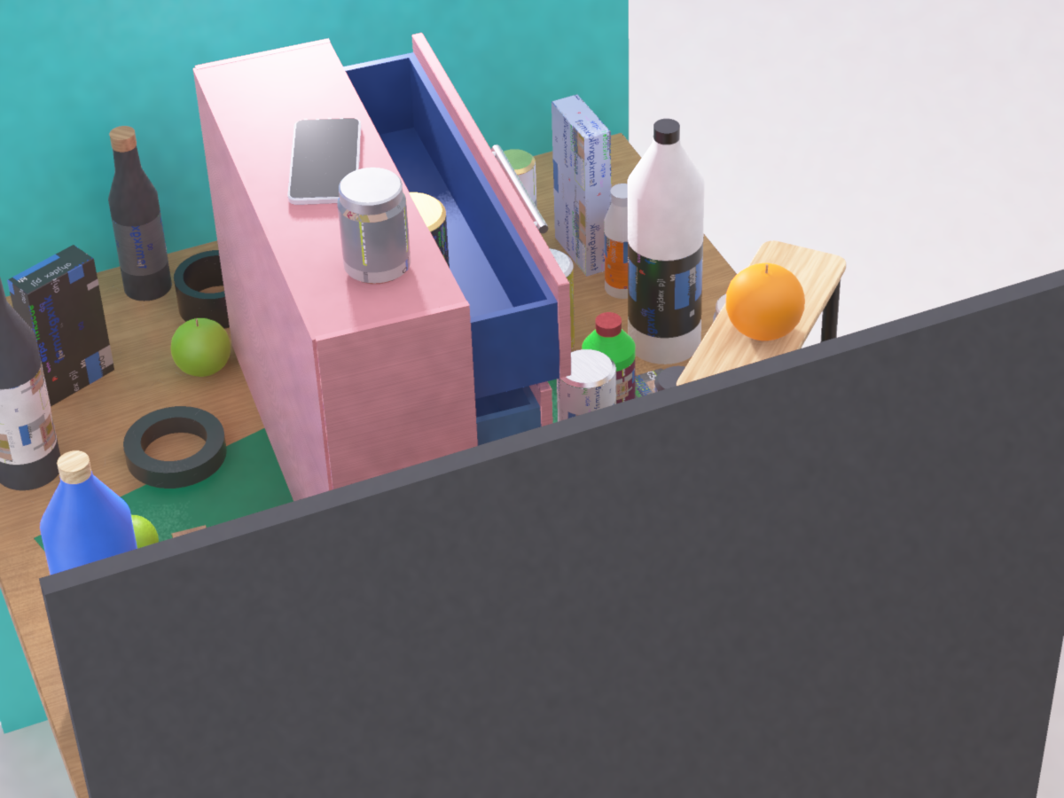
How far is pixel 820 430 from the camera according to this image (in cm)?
209.5

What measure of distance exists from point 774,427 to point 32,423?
95.3cm

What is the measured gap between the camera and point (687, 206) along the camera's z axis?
268.4 centimetres

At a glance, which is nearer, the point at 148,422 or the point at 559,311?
the point at 559,311

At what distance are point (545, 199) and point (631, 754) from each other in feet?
3.35

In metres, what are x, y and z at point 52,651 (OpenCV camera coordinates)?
(-0.505, 0.266, 2.496)

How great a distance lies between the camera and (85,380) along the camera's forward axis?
281.9 centimetres

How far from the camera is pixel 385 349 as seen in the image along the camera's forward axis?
7.483 ft

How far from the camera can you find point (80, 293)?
9.015 ft

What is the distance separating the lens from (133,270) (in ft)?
9.58

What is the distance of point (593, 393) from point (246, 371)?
446 mm

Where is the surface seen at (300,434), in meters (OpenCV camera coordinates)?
(-0.243, 0.038, 2.483)

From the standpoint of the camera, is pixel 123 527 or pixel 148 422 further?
pixel 148 422

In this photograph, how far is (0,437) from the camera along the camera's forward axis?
263.9 centimetres

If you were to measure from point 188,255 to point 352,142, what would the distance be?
595mm

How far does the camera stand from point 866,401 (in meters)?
2.10

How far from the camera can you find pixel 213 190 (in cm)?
269.9

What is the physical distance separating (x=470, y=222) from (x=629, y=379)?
28.4 cm

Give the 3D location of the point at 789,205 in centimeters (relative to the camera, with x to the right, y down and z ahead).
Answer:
(47.2, -35.5, 434.3)

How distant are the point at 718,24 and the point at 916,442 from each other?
2.79 meters
